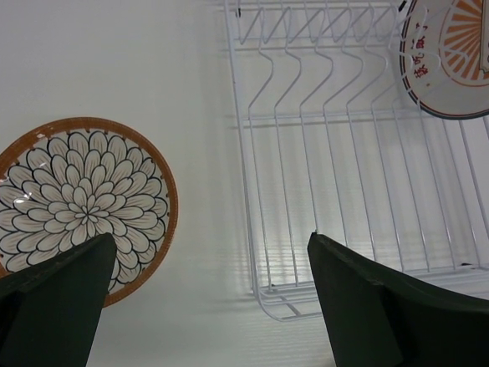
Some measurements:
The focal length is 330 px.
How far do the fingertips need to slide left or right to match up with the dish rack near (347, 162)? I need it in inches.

Right 6.3 inches

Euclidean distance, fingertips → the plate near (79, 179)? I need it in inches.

10.7 inches

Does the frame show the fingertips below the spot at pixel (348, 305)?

No

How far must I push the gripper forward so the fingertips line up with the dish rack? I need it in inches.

8.3 inches

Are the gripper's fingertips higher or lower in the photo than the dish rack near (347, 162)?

Lower

